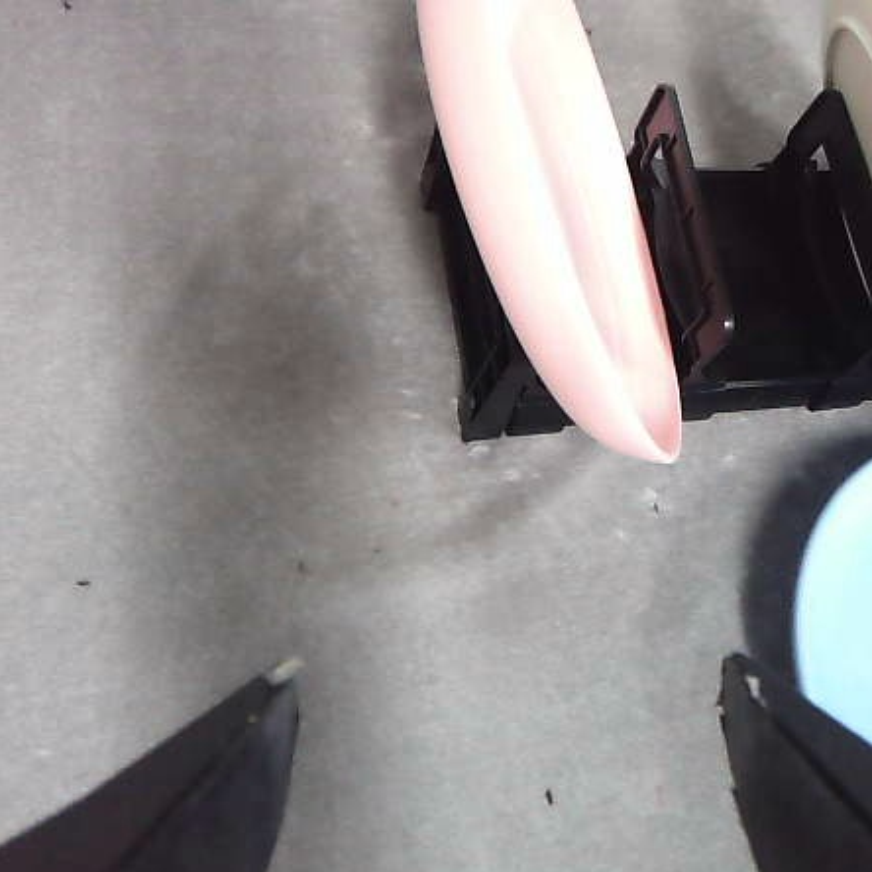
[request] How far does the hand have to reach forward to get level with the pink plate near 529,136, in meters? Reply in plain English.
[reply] The axial distance from the jaws to the pink plate near 529,136 is 0.127 meters.
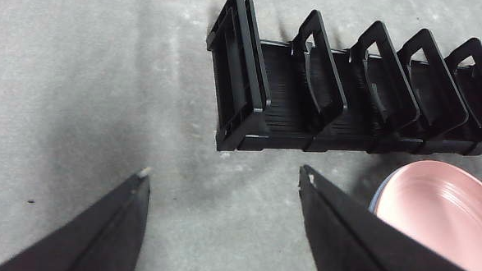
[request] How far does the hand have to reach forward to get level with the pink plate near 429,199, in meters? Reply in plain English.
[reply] The axial distance from the jaws to the pink plate near 429,199 is 0.202 meters.
